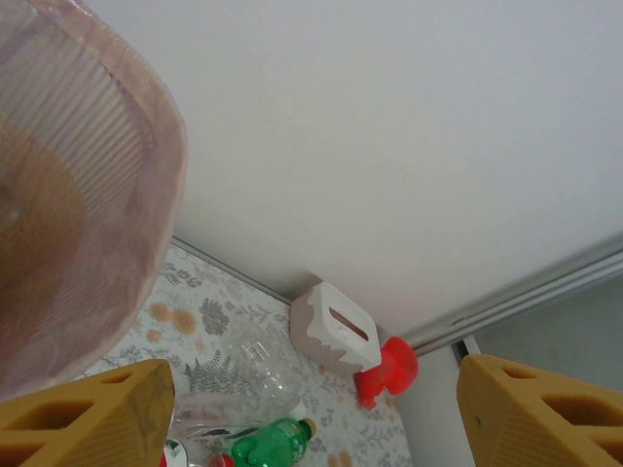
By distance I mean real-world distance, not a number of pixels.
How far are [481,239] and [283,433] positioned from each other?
54.3cm

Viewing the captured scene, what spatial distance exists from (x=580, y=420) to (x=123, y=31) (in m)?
0.526

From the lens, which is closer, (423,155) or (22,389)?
(22,389)

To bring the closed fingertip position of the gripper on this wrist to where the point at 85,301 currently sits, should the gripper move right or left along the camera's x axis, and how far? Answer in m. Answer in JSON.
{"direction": "left", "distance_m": 0.110}

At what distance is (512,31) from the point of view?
0.492m

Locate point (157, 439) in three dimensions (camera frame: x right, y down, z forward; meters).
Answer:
(-0.034, 0.047, 0.086)

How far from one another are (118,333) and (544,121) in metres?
0.671

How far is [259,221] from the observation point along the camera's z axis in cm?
67.8

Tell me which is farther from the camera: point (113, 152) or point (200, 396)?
point (200, 396)

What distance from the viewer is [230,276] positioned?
0.687 m

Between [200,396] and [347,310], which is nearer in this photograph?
[200,396]

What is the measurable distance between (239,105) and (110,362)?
1.182ft

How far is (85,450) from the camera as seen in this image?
0.061m

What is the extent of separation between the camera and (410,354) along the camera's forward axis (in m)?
0.906

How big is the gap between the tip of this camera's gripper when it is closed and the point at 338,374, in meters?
0.742

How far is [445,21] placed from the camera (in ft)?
1.547

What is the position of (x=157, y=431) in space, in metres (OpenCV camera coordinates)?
(-0.034, 0.045, 0.087)

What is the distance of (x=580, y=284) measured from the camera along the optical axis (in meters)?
0.847

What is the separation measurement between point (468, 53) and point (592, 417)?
538 millimetres

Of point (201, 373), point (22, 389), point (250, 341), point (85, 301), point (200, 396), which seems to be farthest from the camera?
point (250, 341)

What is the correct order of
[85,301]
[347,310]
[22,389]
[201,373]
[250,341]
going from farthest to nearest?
[347,310] > [250,341] > [201,373] > [85,301] > [22,389]

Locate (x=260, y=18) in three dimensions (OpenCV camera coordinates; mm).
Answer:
(-55, -250, 442)

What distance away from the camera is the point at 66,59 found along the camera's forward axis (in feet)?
0.803

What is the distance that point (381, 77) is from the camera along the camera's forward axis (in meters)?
0.512

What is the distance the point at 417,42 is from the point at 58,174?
43.1cm

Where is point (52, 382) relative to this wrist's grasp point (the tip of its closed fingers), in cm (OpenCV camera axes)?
(-8.1, 1.1, 2.4)

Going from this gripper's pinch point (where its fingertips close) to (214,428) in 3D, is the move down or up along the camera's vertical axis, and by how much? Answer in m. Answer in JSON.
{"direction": "down", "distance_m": 0.195}
